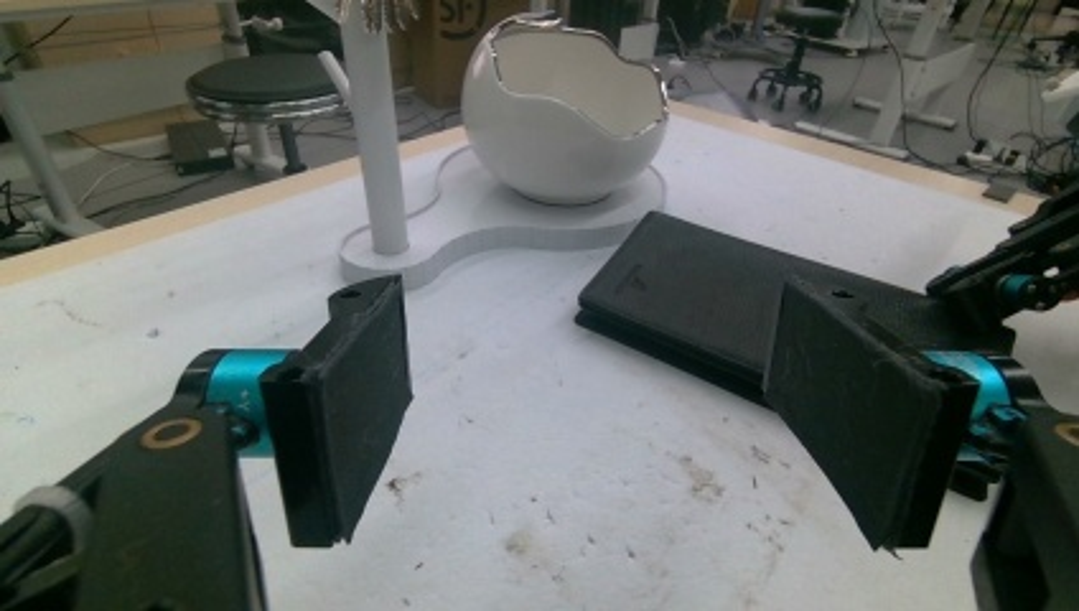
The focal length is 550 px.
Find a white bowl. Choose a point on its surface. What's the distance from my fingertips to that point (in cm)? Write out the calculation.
Where the fingertips would meet: pixel (586, 342), depth ≈ 11.4 cm
White bowl: pixel (563, 105), depth ≈ 30.4 cm
Ahead = object depth - fingertip depth = 30.4 - 11.4 = 19.0 cm
Right of the fingertips ≈ 0.4 cm
Down from the fingertips ≈ -11.7 cm
Straight-line distance = sqrt(ahead^2 + right^2 + down^2) = sqrt(19.0^2 + 0.4^2 + (-11.7)^2) = 22.3 cm
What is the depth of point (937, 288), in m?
0.28
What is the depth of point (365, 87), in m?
0.26
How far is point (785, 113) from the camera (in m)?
2.72
